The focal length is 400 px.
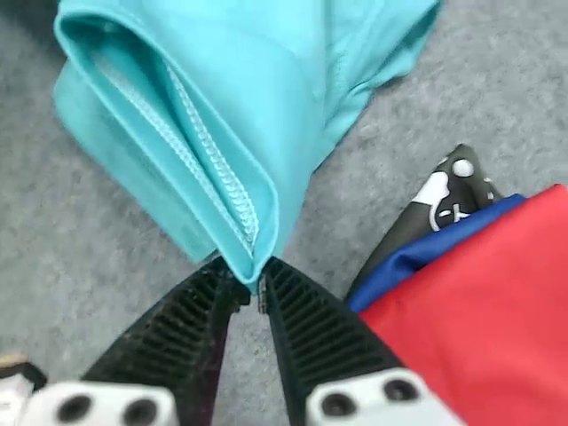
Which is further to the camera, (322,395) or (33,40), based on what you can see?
(33,40)

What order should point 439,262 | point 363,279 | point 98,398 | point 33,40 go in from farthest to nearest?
point 363,279 > point 439,262 > point 33,40 > point 98,398

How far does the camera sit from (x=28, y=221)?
19.2 centimetres

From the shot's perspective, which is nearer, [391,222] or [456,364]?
[456,364]

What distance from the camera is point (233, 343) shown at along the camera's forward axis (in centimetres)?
22.9

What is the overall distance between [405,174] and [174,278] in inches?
5.93

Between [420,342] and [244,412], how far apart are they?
4.35 inches

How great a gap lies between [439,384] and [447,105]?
16.4 cm

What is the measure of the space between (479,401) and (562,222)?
0.346 feet

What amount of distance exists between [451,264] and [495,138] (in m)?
0.111

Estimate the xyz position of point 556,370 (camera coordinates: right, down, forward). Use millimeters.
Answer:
(149, 88, 216)

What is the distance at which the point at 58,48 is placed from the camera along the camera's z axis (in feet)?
0.617

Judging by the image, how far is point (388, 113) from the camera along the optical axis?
243 mm

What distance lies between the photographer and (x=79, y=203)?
0.197 meters

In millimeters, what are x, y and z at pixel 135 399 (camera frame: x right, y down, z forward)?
(-26, 35, 74)

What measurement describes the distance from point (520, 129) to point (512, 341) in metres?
0.145

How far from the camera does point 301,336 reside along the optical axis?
0.316 feet

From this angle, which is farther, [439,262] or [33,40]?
[439,262]

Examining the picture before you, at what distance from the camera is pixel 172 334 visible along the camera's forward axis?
94 millimetres

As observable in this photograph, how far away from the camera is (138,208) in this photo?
0.206 m

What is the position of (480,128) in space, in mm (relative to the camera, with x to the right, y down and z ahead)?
(132, -52, 265)

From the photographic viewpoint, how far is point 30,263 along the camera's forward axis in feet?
0.636

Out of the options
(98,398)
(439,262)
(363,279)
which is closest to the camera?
(98,398)
